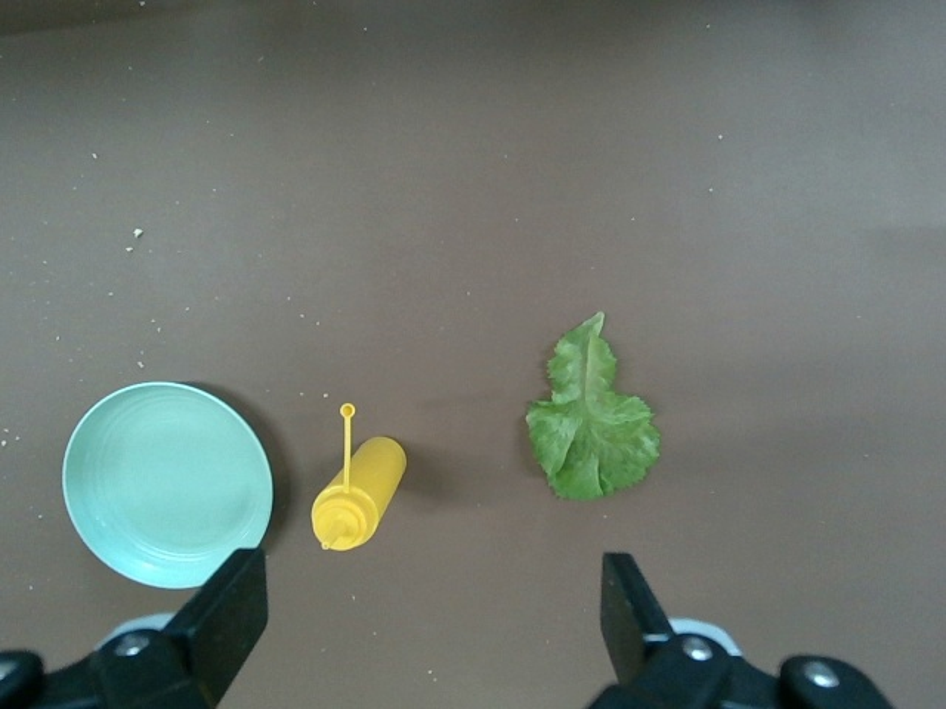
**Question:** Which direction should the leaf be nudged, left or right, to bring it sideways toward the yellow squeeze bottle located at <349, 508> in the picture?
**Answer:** left

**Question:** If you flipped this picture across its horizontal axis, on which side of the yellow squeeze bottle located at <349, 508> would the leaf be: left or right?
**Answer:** right

